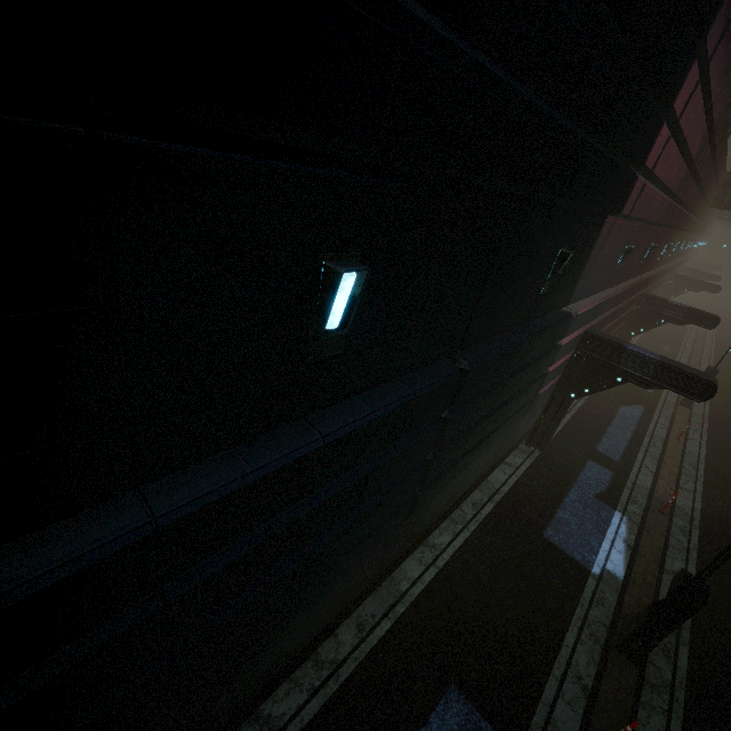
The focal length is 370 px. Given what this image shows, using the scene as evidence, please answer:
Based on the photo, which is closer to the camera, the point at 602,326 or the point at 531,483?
the point at 531,483

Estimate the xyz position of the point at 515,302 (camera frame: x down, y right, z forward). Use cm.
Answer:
(-109, 258, 627)

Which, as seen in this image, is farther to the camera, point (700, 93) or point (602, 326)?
point (602, 326)

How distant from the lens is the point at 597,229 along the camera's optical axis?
788cm

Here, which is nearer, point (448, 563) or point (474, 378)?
point (474, 378)

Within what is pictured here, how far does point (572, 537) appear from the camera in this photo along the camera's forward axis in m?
10.7

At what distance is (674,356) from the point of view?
27.8 metres

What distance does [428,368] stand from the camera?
16.9 ft

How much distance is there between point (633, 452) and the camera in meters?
15.2

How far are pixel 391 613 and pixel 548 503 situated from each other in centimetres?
664

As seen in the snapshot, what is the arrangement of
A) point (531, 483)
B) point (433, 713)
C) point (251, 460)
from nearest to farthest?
point (251, 460), point (433, 713), point (531, 483)

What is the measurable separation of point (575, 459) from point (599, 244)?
28.8 ft

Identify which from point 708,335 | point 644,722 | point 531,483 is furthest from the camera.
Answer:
point 708,335

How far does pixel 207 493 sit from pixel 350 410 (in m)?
1.64

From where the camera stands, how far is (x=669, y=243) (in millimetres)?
19297

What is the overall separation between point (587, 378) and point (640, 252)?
5990mm

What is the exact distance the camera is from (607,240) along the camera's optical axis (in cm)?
901

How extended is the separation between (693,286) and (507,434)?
3265 centimetres

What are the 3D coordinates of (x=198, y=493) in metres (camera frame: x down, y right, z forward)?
(0.96, -1.24, 2.72)

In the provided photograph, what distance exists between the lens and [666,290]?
109 feet

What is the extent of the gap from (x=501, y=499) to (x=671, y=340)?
30467mm

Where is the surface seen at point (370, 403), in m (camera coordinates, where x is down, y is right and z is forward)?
(0.43, 0.06, 4.13)

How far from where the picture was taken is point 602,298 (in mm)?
11797
